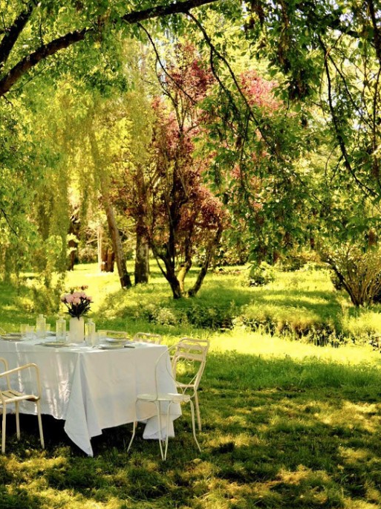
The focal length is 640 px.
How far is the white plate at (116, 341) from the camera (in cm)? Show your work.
Opposite edges: (104, 341), (127, 340)
True size ~ 26.2 cm
Size in the image = sqrt((127 - 104)**2 + (341 - 340)**2) = 23 px
Distance = focal length * true size / size in the image = 640 * 26.2 / 23 = 729.0 cm
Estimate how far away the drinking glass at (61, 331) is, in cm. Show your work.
Opposite edges: (61, 318), (61, 342)
True size ~ 28.0 cm
Size in the image = 342 - 318 = 24 px
Distance = focal length * true size / size in the image = 640 * 28.0 / 24 = 746.7 cm
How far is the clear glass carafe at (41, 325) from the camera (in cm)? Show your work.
Opposite edges: (40, 314), (40, 337)
True size ~ 28.7 cm
Size in the image = 337 - 314 = 23 px
Distance = focal length * true size / size in the image = 640 * 28.7 / 23 = 798.6 cm
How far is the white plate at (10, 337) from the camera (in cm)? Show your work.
Opposite edges: (0, 337), (22, 337)
True size ~ 26.7 cm
Size in the image = 22 - 0 = 22 px
Distance = focal length * true size / size in the image = 640 * 26.7 / 22 = 776.7 cm
